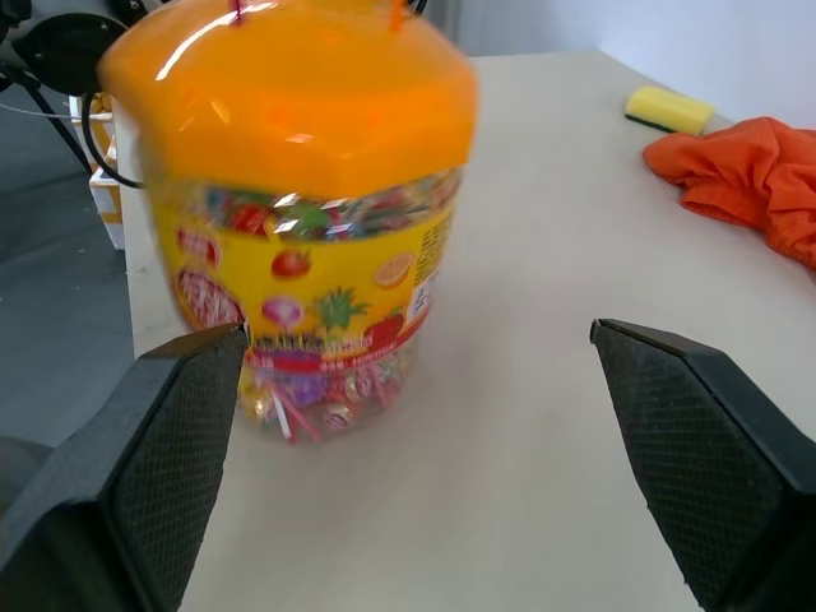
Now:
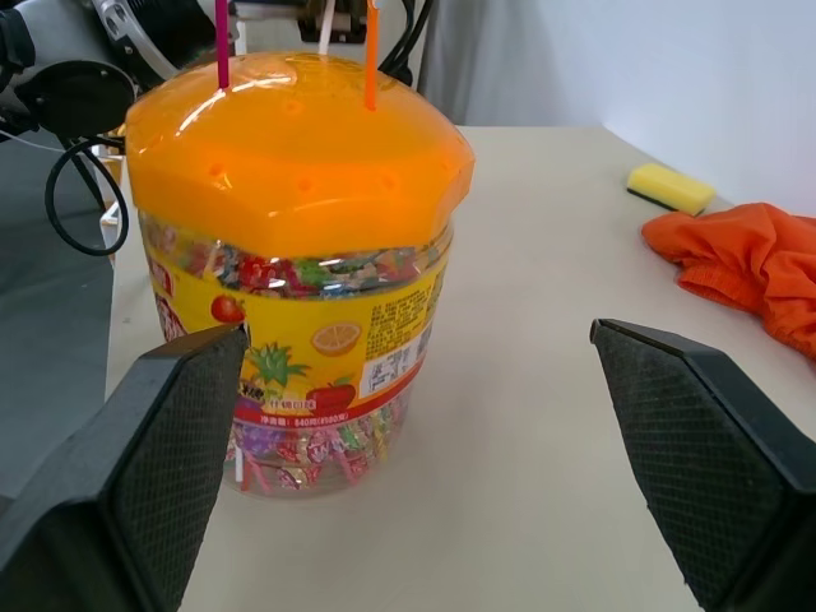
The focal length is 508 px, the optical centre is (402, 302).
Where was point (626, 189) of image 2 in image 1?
[625, 115]
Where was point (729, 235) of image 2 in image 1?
[732, 152]
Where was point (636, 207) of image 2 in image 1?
[637, 131]
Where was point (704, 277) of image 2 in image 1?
[707, 195]
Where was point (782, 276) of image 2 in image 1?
[784, 189]
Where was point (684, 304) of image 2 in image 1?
[687, 224]
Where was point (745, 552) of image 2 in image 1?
on the gripper
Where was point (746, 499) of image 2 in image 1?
on the gripper
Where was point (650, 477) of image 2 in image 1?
on the gripper
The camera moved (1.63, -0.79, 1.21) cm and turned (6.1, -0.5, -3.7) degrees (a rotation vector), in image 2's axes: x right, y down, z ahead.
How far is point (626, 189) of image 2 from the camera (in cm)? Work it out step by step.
Same point in image 1: (625, 115)
Lens distortion: small
With the camera's turn undone = (625, 115) rotated by (-6.1, 0.5, 3.7) degrees = (633, 188)
Parallax in x = 633 - 626 = 7 px, too small to triangulate
Depth by eye ~ 70.1 cm
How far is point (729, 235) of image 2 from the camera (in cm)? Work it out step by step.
Same point in image 1: (732, 152)
Lens distortion: small
With the camera's turn undone = (732, 152) rotated by (-6.1, 0.5, 3.7) degrees = (738, 230)
Parallax in x = 738 - 729 = 9 px, too small to triangulate
Depth by eye ~ 49.0 cm
